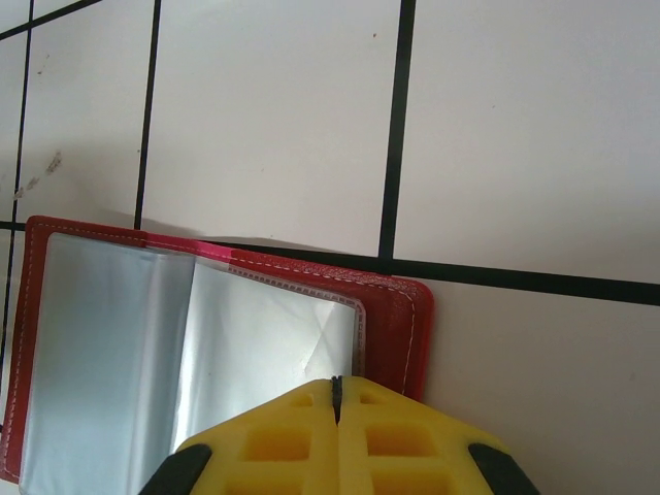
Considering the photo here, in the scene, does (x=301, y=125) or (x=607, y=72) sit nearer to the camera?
(x=607, y=72)

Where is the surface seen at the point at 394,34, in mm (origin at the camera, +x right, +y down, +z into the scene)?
(16, -54, 101)

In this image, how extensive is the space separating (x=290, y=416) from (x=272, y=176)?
7.0 cm

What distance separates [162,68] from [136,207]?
5.2 cm

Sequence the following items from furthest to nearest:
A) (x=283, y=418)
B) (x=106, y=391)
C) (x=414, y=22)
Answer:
(x=106, y=391), (x=414, y=22), (x=283, y=418)

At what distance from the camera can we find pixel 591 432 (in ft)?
0.254

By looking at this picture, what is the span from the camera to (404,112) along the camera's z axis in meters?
0.099

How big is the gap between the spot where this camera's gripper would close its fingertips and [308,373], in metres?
0.013

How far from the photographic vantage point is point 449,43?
3.70 inches

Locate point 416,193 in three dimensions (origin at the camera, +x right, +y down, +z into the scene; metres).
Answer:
(0.021, -0.014, 0.097)

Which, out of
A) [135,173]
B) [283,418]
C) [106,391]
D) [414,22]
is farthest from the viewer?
[135,173]

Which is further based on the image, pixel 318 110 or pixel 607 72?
pixel 318 110

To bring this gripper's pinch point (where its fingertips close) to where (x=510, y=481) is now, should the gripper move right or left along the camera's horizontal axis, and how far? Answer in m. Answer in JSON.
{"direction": "right", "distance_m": 0.022}

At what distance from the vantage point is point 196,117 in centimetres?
13.7

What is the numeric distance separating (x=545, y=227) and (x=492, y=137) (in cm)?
2.2

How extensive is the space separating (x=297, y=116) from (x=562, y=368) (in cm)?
9.0

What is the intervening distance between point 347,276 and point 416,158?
34 millimetres

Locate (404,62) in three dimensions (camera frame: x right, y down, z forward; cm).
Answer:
(1.8, -4.7, 10.0)

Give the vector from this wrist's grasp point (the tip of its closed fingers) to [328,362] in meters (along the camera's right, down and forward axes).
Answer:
(-0.002, -0.007, 0.007)

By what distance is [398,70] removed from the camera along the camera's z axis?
0.329 ft

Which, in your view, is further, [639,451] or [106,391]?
[106,391]

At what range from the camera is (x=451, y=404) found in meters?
0.091

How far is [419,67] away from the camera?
98mm

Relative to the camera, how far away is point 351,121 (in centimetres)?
10.6

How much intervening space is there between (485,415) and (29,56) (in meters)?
0.251

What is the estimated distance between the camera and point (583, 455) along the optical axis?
7.8 cm

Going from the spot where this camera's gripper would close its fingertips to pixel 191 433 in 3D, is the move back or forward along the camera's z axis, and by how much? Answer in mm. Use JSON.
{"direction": "forward", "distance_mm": 30}
